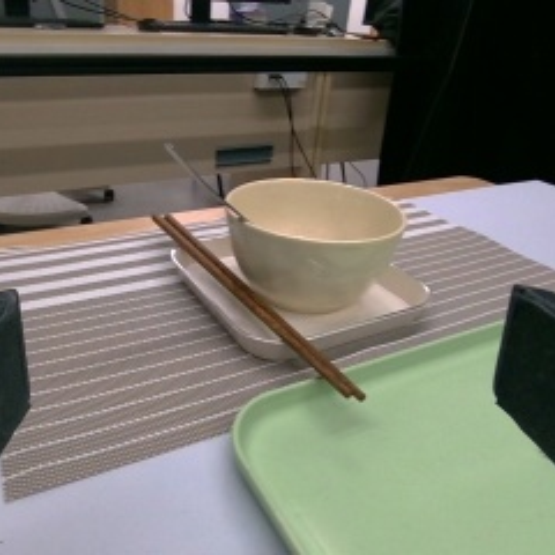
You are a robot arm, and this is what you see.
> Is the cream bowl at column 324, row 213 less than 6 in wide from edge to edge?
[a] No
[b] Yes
b
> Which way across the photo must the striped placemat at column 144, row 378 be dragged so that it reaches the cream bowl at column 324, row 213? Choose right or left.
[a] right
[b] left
a
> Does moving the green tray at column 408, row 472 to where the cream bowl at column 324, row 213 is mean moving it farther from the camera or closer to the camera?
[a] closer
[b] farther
b
